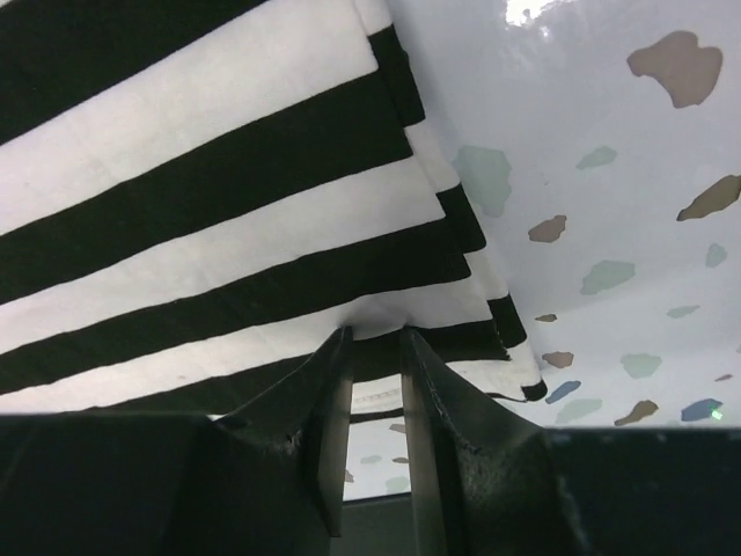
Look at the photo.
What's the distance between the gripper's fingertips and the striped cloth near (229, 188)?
66 mm
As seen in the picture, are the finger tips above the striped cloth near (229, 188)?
no
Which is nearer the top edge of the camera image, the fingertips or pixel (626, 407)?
the fingertips
